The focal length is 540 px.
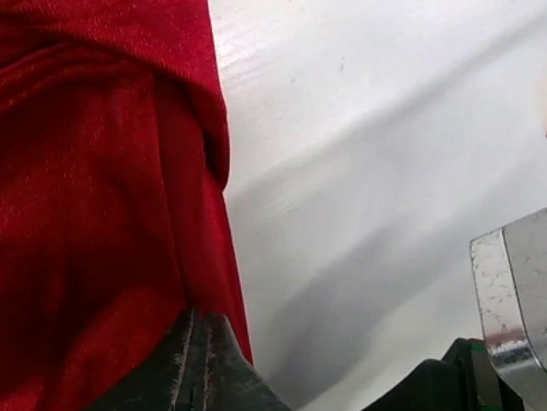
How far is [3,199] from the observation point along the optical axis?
122 mm

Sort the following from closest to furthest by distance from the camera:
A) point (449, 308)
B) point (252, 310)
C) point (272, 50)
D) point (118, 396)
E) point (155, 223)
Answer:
1. point (118, 396)
2. point (155, 223)
3. point (272, 50)
4. point (252, 310)
5. point (449, 308)

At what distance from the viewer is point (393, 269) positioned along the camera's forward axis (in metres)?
0.259

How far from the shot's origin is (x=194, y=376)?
0.093 m

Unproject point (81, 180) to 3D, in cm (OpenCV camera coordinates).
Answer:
(-4.8, -0.6, 13.0)

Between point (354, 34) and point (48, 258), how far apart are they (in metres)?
0.122

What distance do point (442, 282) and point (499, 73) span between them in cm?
10.9

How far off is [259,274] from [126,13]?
0.109 meters

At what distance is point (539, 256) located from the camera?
132mm

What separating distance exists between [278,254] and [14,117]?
4.37 inches

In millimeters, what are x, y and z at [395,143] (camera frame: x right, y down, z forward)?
(48, -24, 223)

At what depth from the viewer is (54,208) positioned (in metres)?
0.129

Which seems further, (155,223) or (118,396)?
(155,223)

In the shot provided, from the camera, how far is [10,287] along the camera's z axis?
12.8 centimetres

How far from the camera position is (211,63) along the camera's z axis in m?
0.137

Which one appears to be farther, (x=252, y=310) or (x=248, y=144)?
(x=252, y=310)

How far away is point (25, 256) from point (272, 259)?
0.097 metres

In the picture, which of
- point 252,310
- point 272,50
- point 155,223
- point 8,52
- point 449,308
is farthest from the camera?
point 449,308

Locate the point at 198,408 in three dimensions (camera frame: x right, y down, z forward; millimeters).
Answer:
(-11, 31, 78)

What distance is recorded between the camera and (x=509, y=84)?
0.259 meters

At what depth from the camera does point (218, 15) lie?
152 mm

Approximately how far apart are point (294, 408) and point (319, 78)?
6.13 inches

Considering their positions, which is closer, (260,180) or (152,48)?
(152,48)
